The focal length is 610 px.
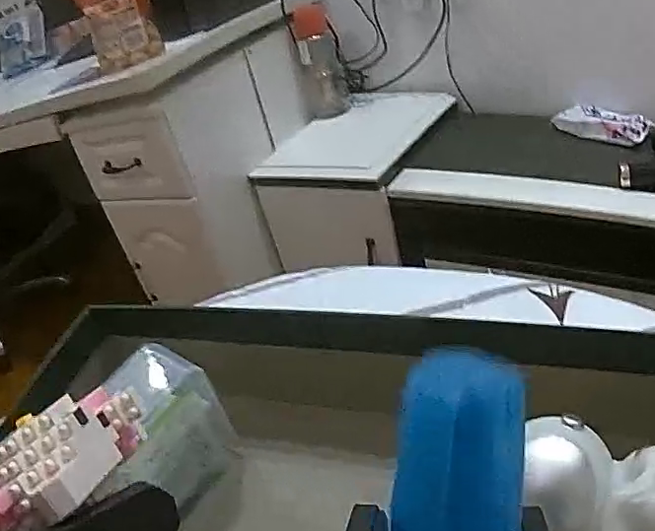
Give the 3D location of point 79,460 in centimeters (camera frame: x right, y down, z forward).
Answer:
(-5.9, 4.2, 12.8)

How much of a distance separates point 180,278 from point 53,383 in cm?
104.6

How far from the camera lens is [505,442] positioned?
0.10 m

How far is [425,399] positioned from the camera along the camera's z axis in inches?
4.25

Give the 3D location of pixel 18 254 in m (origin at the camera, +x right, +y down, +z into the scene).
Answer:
(-1.023, -0.075, 1.828)

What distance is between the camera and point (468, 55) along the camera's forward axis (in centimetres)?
123.9

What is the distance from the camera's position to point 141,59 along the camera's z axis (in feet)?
3.44

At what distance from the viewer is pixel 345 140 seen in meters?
1.23

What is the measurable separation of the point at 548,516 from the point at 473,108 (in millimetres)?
1246

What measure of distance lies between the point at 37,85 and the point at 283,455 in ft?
4.87

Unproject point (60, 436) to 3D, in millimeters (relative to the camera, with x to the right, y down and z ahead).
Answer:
(-64, 37, 129)

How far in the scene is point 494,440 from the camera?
0.10 m

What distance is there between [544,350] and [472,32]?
3.775ft

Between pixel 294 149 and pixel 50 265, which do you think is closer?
pixel 294 149

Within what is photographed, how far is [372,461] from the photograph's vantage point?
0.23m

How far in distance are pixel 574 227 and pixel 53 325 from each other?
62.42 inches

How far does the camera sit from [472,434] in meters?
0.10

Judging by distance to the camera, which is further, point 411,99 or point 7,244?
point 7,244

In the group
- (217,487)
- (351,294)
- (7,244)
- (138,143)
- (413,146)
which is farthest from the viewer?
(7,244)

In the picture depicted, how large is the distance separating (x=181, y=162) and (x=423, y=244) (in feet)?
1.54

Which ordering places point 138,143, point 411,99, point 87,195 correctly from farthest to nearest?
point 87,195, point 411,99, point 138,143

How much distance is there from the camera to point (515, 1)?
1.11 m

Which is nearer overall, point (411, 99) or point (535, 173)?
point (535, 173)
